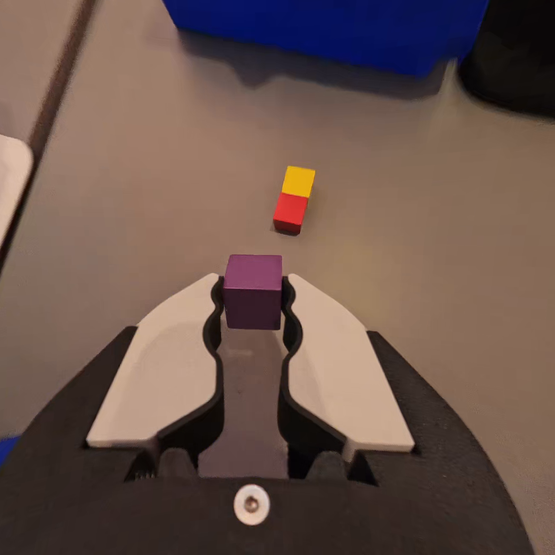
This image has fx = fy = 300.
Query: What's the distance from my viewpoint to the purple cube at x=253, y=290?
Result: 0.119 m
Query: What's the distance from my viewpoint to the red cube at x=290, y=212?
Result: 0.267 m
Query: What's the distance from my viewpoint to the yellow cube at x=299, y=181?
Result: 0.271 m
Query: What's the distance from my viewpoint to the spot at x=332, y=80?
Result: 0.313 m
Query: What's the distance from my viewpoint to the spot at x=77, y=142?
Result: 0.314 m
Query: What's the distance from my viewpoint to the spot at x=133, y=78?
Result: 0.324 m
